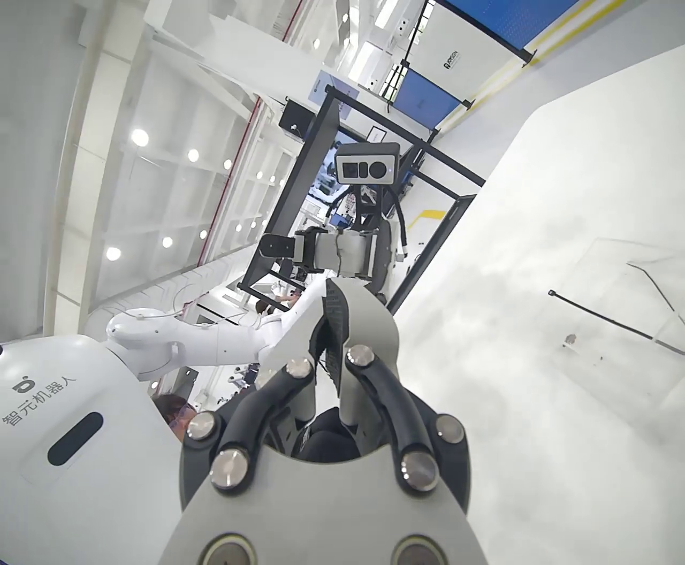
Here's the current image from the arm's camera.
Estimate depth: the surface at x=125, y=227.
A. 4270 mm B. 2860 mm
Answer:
B. 2860 mm
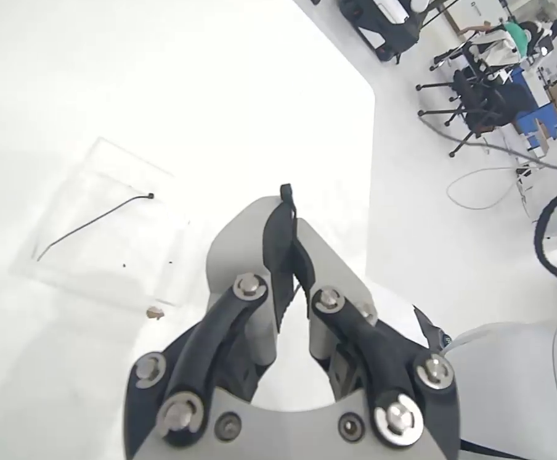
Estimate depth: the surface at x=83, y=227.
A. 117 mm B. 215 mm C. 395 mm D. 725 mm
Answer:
B. 215 mm
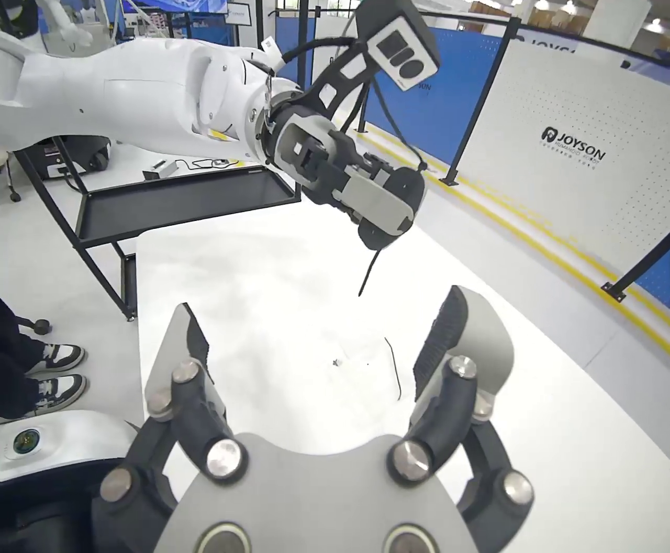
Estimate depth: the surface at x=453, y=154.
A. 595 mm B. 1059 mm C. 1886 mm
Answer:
C. 1886 mm
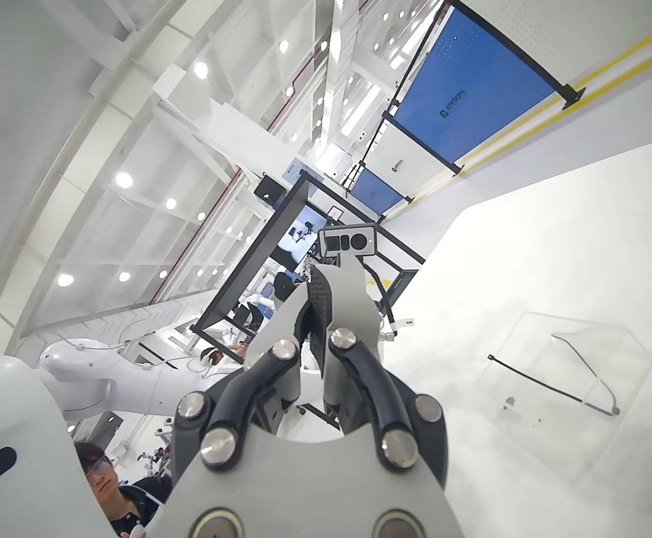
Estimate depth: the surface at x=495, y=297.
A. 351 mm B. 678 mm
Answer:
A. 351 mm
